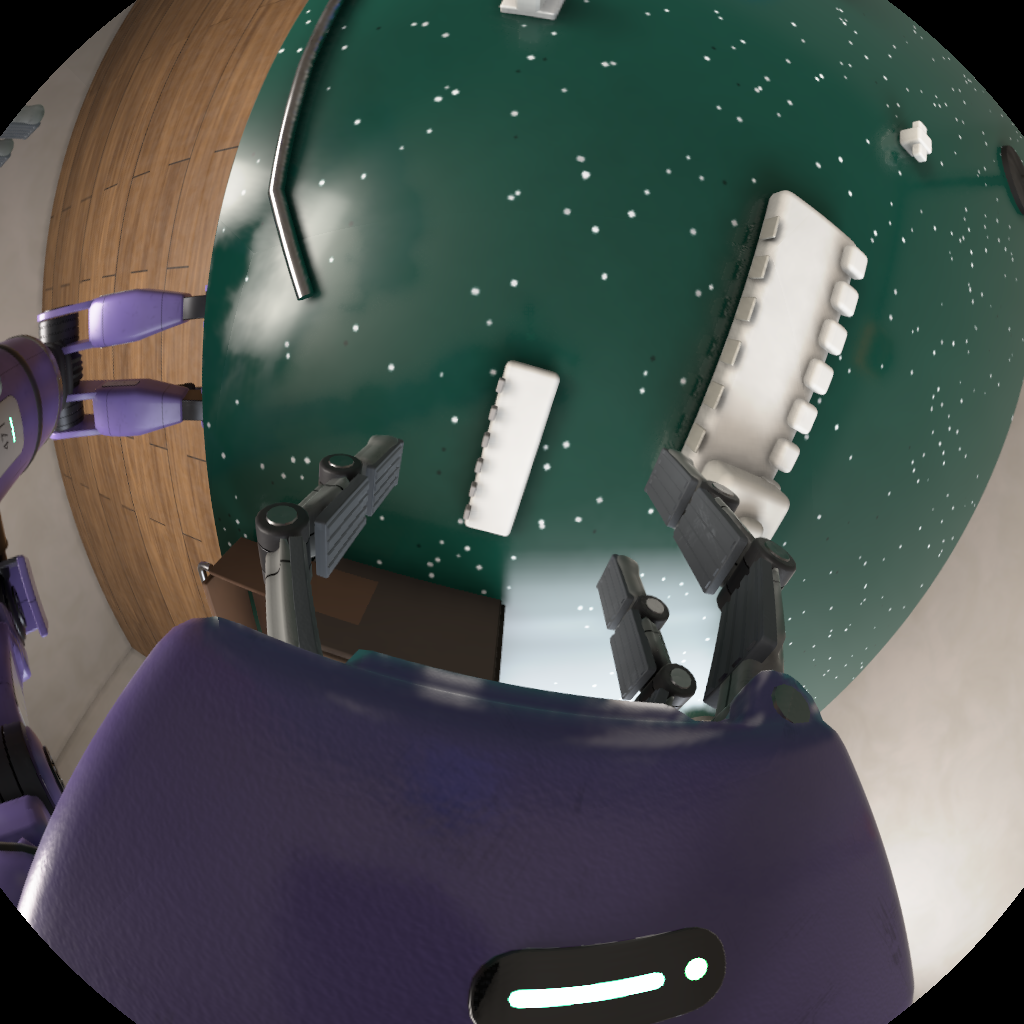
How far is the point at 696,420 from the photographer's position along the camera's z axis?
304mm

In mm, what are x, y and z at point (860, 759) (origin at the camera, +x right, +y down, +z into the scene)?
(1973, 1401, 1181)

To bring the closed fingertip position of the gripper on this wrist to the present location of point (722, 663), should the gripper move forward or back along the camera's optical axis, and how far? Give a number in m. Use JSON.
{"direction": "back", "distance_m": 0.083}

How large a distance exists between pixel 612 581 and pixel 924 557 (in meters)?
0.706

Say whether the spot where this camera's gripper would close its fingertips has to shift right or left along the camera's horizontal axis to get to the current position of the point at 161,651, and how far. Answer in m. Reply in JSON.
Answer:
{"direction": "left", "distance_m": 0.034}

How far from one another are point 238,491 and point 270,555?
393 mm

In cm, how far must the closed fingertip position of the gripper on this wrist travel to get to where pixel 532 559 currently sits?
25.5

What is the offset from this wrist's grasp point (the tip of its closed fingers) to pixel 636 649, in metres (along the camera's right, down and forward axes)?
(0.042, 0.051, -0.023)

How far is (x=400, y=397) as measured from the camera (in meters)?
0.317

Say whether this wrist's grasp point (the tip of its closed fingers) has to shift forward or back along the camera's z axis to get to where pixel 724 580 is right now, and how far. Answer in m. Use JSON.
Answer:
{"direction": "back", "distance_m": 0.048}

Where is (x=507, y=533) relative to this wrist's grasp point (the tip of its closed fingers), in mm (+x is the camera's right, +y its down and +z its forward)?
(-6, 23, 216)

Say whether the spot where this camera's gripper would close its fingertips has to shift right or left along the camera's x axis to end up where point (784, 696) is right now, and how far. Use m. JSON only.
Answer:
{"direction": "right", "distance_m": 0.036}

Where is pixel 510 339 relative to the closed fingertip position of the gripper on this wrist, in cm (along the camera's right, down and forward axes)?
(-0.3, -13.8, 14.3)

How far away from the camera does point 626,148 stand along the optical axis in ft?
0.654

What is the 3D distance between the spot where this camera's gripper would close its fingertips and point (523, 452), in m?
0.182

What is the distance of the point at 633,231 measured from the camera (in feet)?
0.781

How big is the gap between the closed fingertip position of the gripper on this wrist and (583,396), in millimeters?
199

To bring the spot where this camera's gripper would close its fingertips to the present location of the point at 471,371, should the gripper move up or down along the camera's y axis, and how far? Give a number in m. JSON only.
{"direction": "up", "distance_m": 0.115}

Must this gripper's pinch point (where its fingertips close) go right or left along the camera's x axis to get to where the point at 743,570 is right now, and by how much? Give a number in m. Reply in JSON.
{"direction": "right", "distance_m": 0.059}

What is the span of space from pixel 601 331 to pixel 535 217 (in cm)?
11.0
